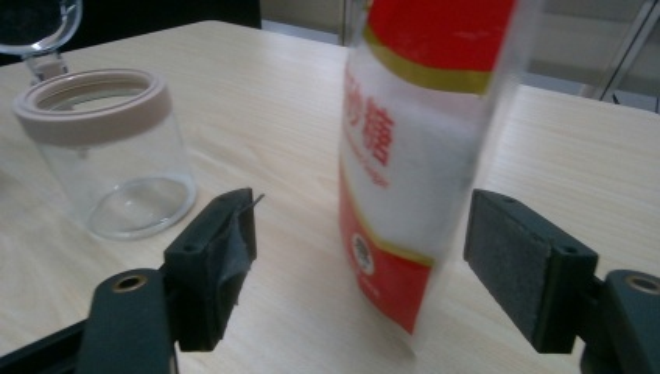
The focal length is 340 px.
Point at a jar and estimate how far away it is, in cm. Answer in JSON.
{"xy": [108, 147], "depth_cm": 18.7}
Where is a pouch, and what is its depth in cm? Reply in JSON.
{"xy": [416, 147], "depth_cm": 11.6}
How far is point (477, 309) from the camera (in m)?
0.192
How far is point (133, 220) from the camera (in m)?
0.221
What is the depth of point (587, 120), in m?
0.384
